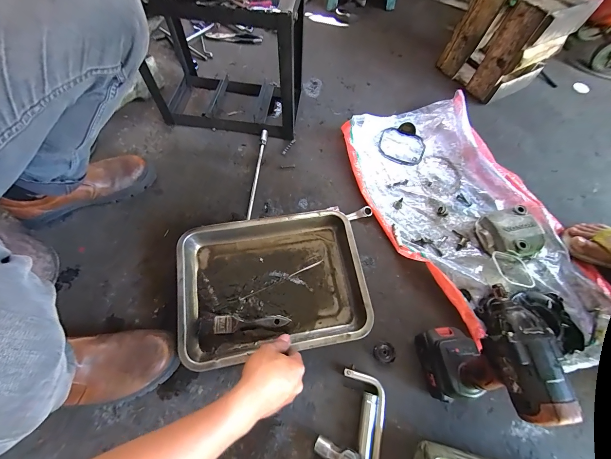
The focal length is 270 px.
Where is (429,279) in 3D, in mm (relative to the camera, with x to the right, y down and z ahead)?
(271, 109, 587)

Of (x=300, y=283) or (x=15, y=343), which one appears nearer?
(x=15, y=343)

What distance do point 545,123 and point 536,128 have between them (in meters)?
0.053

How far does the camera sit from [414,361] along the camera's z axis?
51.7 cm

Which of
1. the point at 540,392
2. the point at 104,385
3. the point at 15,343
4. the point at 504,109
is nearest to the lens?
the point at 15,343

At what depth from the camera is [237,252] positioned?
22.99 inches

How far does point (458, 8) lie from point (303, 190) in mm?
1213

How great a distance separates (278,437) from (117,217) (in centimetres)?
58.0

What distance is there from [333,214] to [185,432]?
0.428m

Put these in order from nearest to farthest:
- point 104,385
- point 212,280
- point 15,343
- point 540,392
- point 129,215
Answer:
point 15,343 < point 540,392 < point 104,385 < point 212,280 < point 129,215

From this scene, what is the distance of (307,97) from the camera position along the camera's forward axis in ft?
2.837

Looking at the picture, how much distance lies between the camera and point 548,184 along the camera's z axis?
738 millimetres

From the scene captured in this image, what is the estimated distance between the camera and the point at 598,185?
2.433 ft

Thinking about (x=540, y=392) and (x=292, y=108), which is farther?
(x=292, y=108)

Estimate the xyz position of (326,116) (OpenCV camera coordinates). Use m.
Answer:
(0.065, -0.347, 0.830)

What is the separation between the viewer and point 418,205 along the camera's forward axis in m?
0.679

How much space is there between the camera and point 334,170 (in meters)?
0.720

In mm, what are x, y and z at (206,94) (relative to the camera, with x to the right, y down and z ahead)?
(-305, -417, 836)

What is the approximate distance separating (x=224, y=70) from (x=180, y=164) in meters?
0.411

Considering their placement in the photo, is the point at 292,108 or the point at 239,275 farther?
the point at 292,108

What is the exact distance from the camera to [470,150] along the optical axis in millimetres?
723

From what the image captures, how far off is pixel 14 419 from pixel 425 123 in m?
0.926

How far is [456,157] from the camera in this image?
0.740 metres
